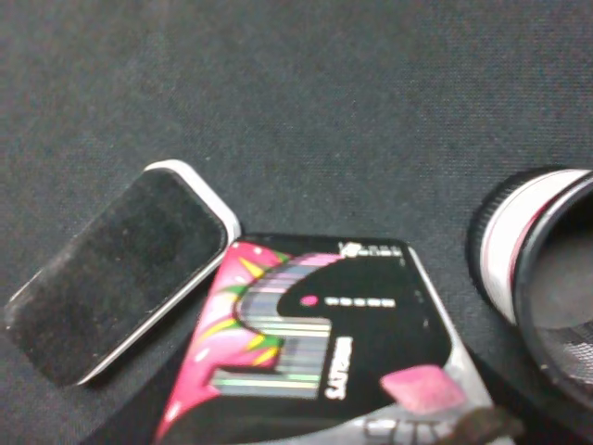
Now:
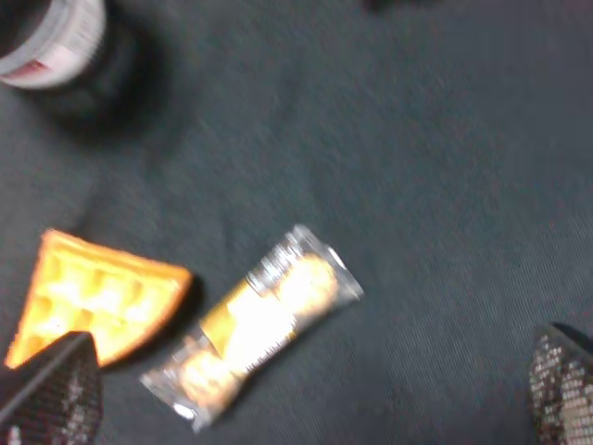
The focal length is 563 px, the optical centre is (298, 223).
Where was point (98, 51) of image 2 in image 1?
out of view
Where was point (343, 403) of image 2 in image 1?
out of view
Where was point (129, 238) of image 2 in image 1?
out of view
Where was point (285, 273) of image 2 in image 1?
out of view
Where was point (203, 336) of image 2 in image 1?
out of view
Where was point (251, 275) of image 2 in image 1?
out of view
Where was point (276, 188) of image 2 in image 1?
out of view
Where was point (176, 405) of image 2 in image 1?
out of view
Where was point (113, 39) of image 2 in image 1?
out of view
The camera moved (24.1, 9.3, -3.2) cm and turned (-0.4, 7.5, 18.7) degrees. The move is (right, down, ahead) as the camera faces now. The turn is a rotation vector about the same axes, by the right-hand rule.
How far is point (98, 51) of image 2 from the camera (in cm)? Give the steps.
Same point in image 1: out of view, so can't triangulate
Depth ~ 31.5 cm
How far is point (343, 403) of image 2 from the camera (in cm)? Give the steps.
Same point in image 1: out of view, so can't triangulate
Depth ~ 37.2 cm
